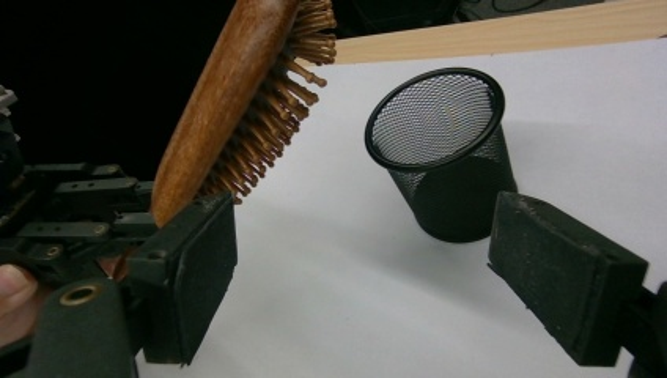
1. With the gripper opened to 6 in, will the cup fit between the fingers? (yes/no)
yes
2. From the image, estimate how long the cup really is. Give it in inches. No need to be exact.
5 in
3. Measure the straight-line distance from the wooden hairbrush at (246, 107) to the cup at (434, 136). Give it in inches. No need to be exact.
7 in
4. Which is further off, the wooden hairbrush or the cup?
the cup
